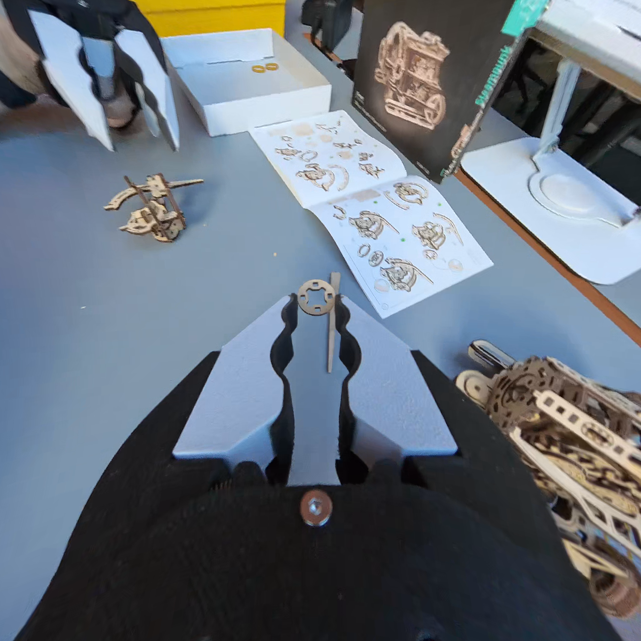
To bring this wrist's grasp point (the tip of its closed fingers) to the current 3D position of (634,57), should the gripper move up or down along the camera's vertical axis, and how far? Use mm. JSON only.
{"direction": "up", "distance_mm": 168}

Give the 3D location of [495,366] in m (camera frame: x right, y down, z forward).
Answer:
(0.131, 0.034, 0.200)

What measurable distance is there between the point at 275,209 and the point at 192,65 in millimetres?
326

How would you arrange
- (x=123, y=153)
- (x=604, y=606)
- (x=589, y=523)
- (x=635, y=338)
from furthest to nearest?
(x=123, y=153)
(x=635, y=338)
(x=589, y=523)
(x=604, y=606)

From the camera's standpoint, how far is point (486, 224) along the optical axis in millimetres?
301

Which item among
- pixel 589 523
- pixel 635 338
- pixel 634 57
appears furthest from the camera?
pixel 635 338

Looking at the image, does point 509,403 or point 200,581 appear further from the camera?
point 509,403

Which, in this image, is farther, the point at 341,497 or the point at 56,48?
the point at 56,48

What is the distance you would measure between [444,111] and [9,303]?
426mm

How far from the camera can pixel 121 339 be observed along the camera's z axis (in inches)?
8.07

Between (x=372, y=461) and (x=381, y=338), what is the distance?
0.142 ft

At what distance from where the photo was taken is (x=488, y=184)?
1.078 feet

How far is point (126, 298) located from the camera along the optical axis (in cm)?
22.1

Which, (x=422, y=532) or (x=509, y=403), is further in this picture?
(x=509, y=403)

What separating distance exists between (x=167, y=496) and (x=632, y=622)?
268 mm

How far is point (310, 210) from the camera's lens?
27.7 cm

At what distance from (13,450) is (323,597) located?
0.760ft

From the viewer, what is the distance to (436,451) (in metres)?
0.064

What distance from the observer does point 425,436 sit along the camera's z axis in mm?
67

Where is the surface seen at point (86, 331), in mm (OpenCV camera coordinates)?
(-179, 8, 205)

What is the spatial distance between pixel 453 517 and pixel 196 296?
0.228 meters

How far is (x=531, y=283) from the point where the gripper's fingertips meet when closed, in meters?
0.241

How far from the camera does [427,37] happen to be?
259 millimetres

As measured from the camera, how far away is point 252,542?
46 millimetres

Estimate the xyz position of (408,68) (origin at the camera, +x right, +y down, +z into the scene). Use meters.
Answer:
(0.095, -0.272, 0.291)

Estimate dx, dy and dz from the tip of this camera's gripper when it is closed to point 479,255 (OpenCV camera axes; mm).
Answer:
(163, -53, 120)

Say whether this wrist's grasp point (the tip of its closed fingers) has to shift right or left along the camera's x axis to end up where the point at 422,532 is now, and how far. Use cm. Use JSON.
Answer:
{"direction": "right", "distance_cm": 1.9}
